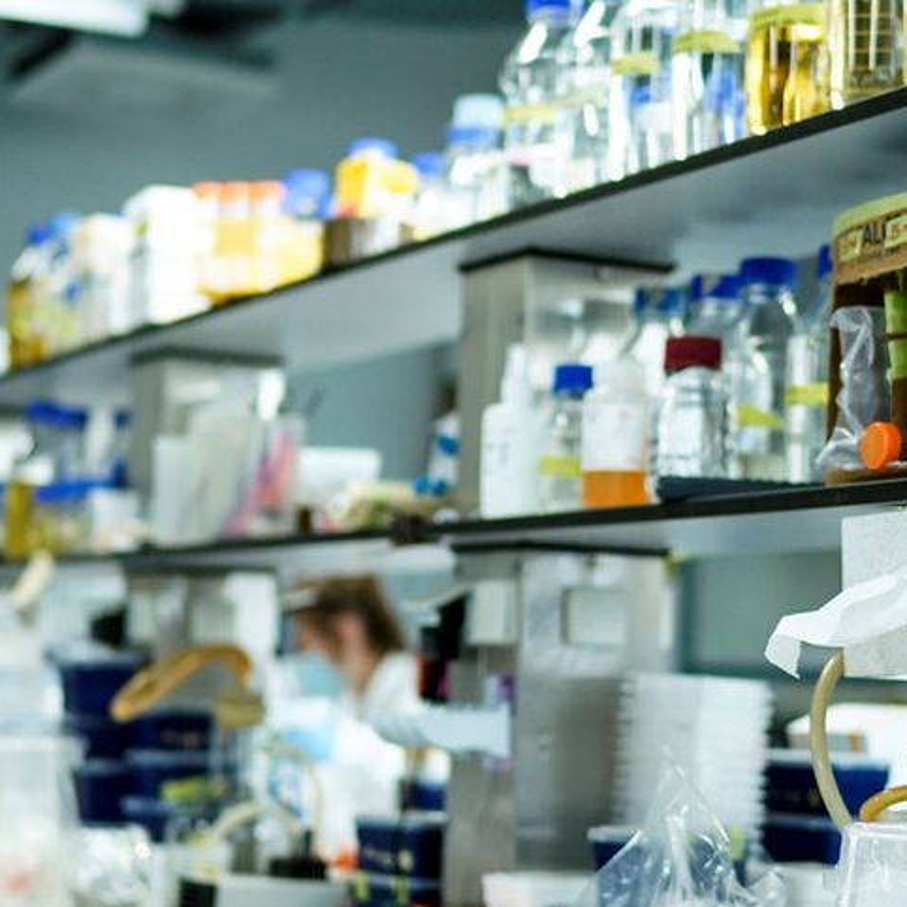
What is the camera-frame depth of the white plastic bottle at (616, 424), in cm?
232.8
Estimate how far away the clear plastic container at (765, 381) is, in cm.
233.8
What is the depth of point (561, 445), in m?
2.51
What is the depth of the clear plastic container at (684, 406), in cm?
226.6
